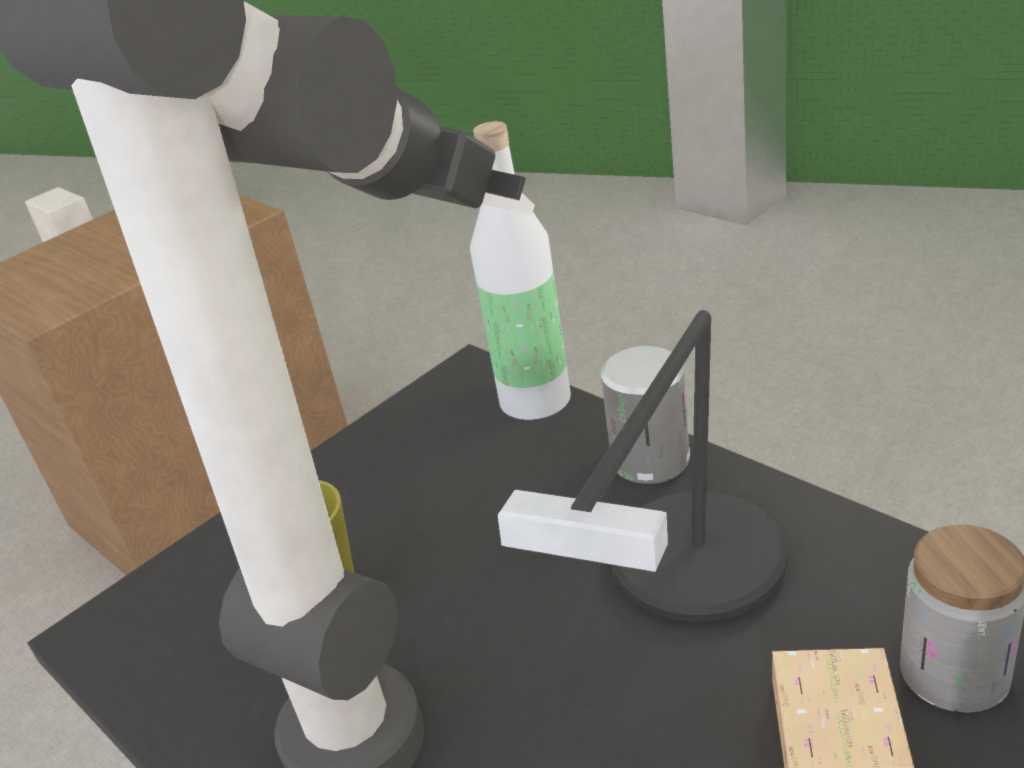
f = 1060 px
Need the farther of the can located at (665,426) and the jar located at (962,617) from the camera. Tell me briefly.

The more distant is the can.

Where along the depth axis is the bottle located at (518,300), counting from the camera? Measure in cm. Tell me briefly.

The camera is 100.8 cm from the bottle located at (518,300).

From the camera, how far is the surface at (884,282)? Measure in cm. Tell me briefly.

I'd estimate 269.5 cm.

Quick check: how far is the jar located at (962,617) from the can located at (665,426)? Measure in cm. Tell me briefly.

Straight line: 32.2 cm.

Which one's nearer, the surface at (856,549) or the surface at (967,533)? Tell me briefly.

The surface at (967,533) is in front.

